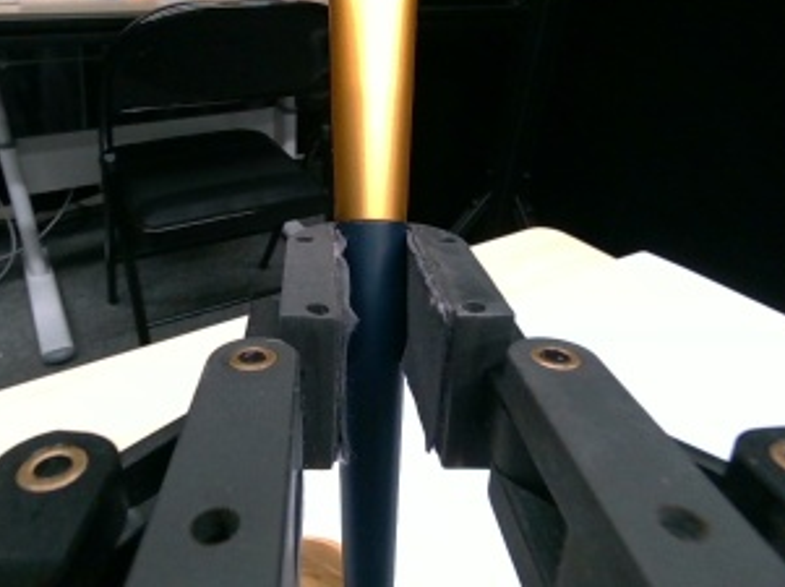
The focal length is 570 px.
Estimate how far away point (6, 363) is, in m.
1.264
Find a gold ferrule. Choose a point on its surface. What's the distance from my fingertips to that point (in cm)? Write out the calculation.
Where the fingertips would meet: pixel (382, 311), depth ≈ 11.4 cm
Gold ferrule: pixel (358, 1), depth ≈ 8.5 cm
Ahead = object depth - fingertip depth = 8.5 - 11.4 = -2.9 cm
Right of the fingertips ≈ -0.6 cm
Down from the fingertips ≈ -4.8 cm
Straight-line distance = sqrt(ahead^2 + right^2 + down^2) = sqrt((-2.9)^2 + (-0.6)^2 + (-4.8)^2) = 5.6 cm
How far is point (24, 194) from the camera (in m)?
1.343
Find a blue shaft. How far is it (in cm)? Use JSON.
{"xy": [374, 238], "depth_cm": 9.1}
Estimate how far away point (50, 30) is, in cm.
77.4
